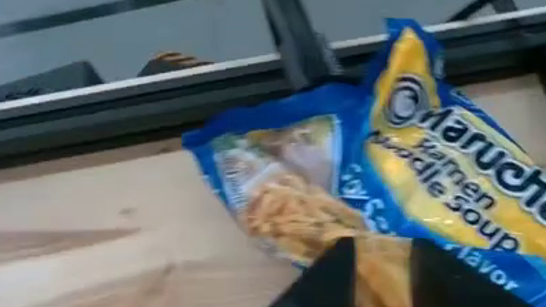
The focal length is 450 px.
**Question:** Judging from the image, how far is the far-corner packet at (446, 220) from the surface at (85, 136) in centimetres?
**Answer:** 15.8 centimetres

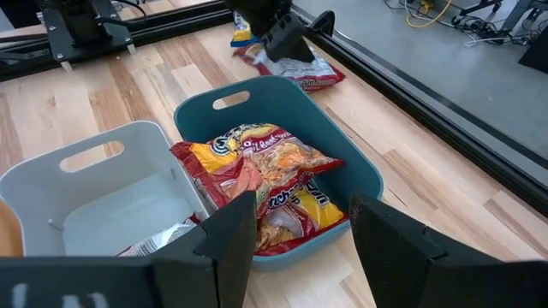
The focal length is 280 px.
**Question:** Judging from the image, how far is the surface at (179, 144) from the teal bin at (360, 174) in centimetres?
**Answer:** 17.4 centimetres

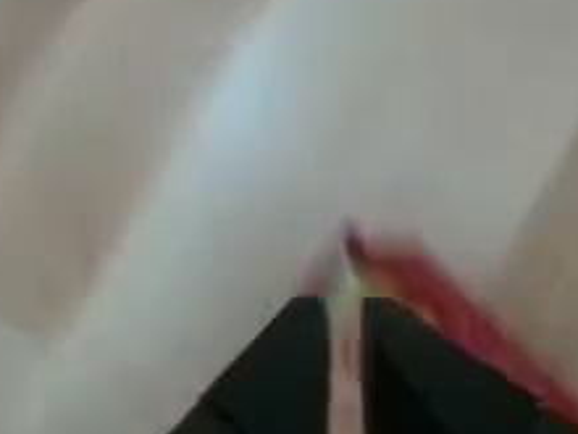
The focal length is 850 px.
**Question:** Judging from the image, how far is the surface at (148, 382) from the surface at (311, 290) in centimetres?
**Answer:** 5.7 centimetres

